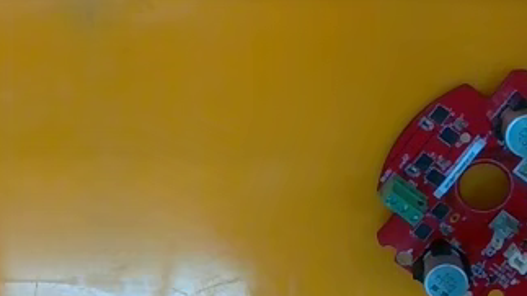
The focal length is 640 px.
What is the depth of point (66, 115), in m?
0.24
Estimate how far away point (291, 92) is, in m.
0.23
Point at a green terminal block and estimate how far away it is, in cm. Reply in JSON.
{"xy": [398, 195], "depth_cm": 23.1}
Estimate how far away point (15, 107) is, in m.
0.23
